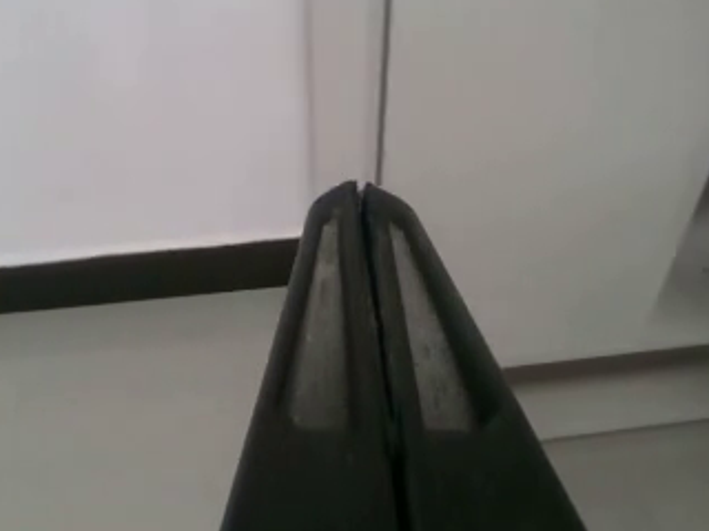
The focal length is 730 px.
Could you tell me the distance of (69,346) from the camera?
0.766 meters

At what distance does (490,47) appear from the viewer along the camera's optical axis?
417 mm

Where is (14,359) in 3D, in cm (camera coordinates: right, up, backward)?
(-36.5, -10.1, -75.2)

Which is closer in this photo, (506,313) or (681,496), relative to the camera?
(506,313)

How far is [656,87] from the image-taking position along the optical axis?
46.7 centimetres

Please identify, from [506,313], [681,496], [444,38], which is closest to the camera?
[444,38]

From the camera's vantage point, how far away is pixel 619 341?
64.8cm

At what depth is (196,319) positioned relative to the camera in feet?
2.620

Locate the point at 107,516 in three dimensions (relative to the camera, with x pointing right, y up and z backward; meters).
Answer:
(-0.229, -0.232, -0.659)

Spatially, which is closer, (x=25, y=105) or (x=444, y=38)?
(x=444, y=38)

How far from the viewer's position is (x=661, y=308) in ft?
2.277

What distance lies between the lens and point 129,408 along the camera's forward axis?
2.388 feet

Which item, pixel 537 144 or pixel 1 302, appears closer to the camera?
pixel 537 144

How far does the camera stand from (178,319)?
2.617ft

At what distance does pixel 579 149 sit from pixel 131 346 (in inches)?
20.09

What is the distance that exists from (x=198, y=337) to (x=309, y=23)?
353 millimetres

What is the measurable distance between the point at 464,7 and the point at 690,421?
22.14 inches

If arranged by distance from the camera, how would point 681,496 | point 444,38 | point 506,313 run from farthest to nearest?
1. point 681,496
2. point 506,313
3. point 444,38

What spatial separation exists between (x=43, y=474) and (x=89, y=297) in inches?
7.88

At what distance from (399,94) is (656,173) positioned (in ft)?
0.693

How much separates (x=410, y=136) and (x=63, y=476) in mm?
482

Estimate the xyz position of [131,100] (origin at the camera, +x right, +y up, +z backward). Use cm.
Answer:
(-21.2, 15.8, -66.7)

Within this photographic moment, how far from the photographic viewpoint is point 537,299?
583 millimetres
